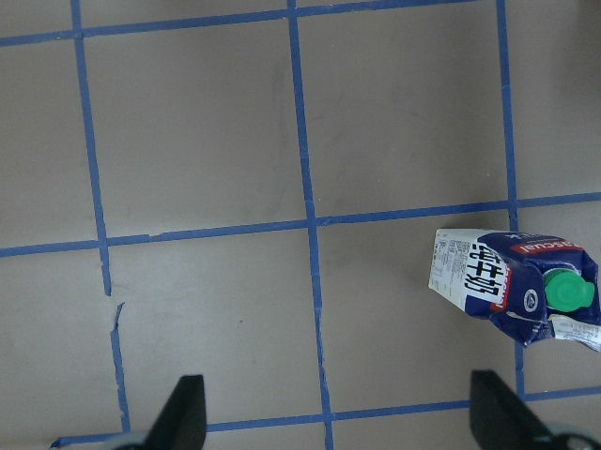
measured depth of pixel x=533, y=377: 53.0 centimetres
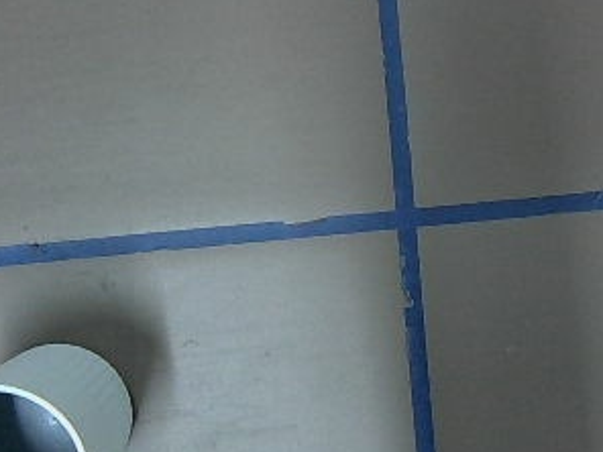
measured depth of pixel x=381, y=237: 49.0 centimetres
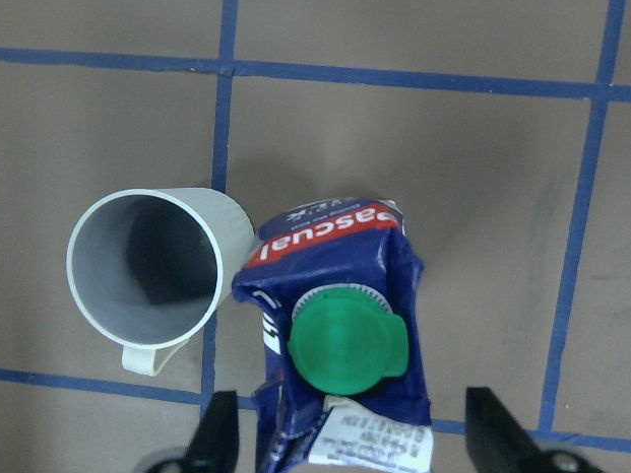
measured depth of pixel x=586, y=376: 32.4 centimetres
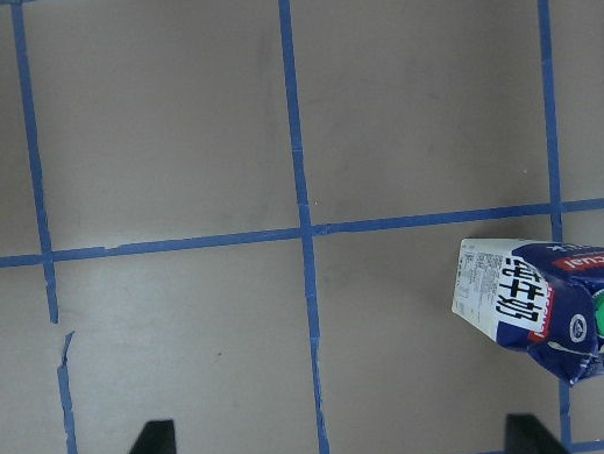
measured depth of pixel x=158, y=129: 49.9 centimetres
